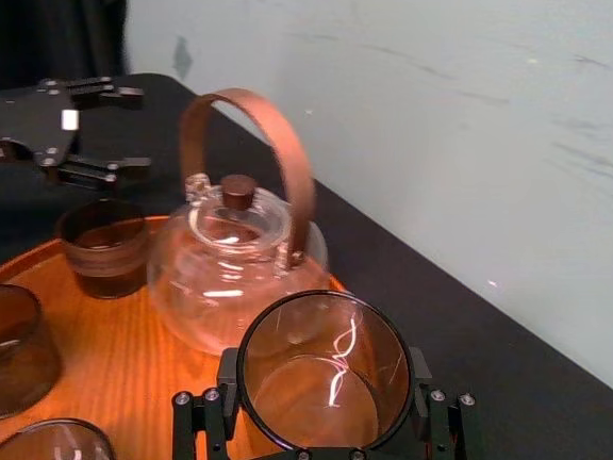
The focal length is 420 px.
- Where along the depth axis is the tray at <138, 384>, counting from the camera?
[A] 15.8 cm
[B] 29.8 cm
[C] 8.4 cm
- B
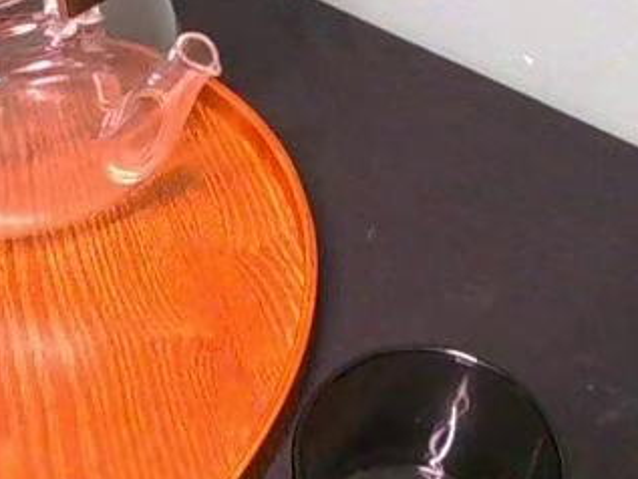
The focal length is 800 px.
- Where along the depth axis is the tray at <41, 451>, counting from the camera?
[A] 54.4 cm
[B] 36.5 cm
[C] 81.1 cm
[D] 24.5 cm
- D
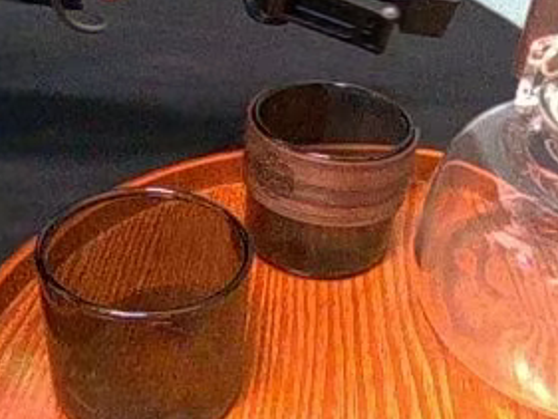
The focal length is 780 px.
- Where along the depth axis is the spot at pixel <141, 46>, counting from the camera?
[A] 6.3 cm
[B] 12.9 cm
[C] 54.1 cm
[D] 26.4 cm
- C
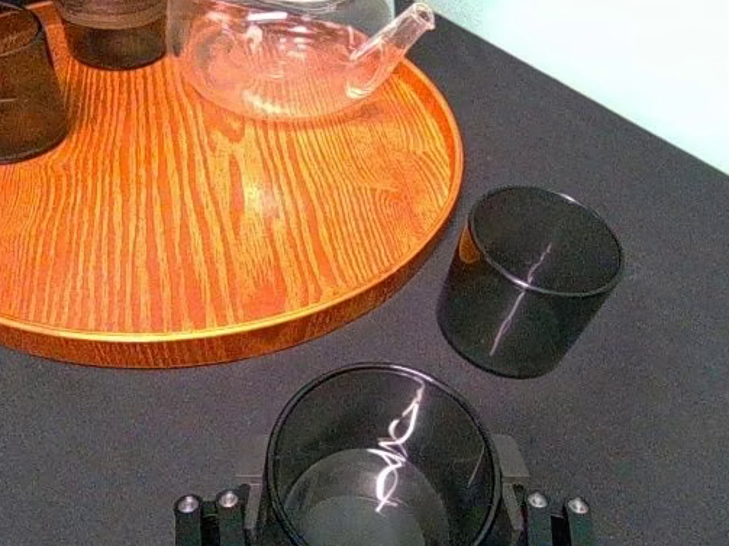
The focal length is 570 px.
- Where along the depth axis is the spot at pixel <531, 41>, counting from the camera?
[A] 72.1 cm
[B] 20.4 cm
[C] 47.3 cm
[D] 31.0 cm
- C
